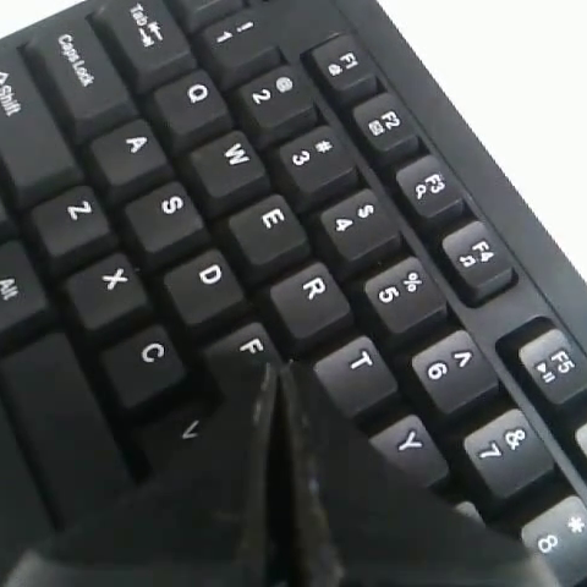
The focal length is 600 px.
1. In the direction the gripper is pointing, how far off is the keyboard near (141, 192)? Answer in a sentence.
For the fingertips to be even with the keyboard near (141, 192), the arm must advance 1.4 in.
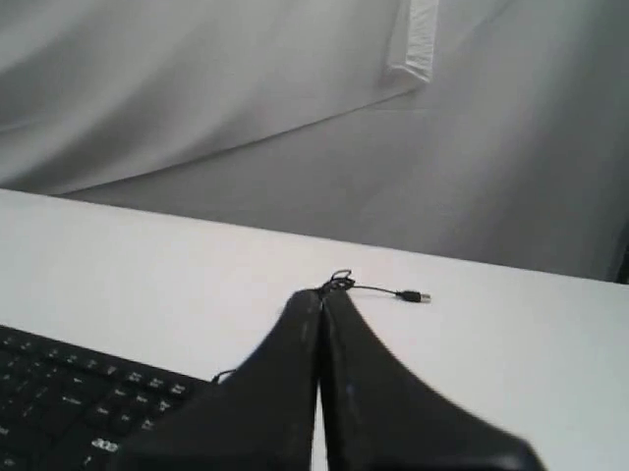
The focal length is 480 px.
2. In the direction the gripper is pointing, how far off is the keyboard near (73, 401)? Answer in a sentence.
For the fingertips to be even with the keyboard near (73, 401), the arm must advance 7.5 in.
